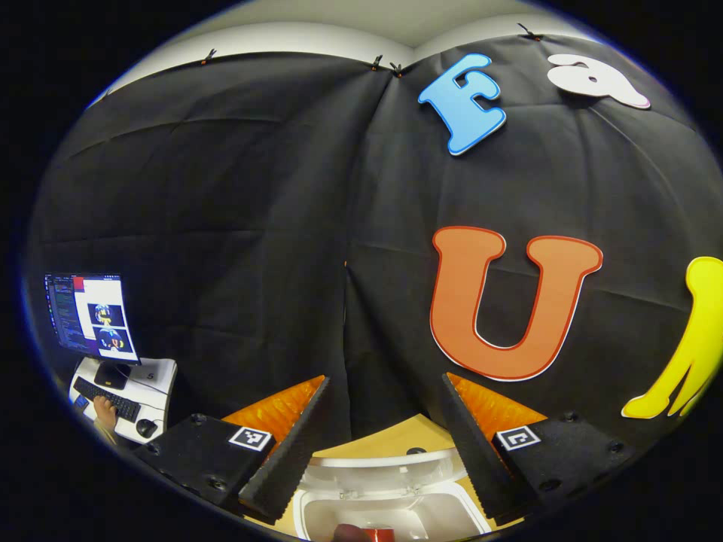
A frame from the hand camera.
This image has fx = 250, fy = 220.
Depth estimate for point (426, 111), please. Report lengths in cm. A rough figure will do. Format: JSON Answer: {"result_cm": 46}
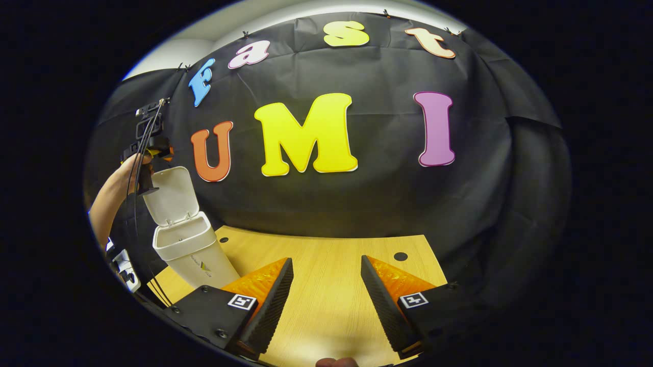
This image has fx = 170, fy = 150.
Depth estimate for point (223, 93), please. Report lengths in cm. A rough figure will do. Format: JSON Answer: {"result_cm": 51}
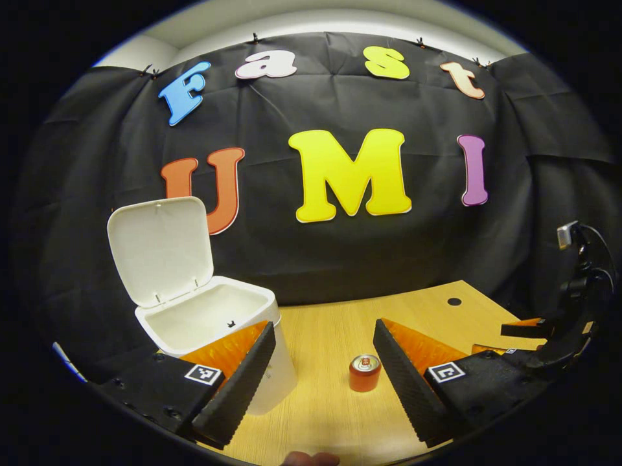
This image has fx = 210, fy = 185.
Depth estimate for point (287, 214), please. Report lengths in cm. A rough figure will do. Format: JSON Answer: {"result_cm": 59}
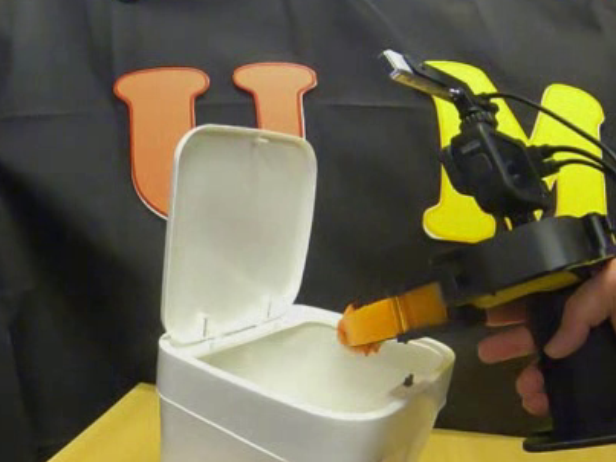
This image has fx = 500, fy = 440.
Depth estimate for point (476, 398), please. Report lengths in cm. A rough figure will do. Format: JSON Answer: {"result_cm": 74}
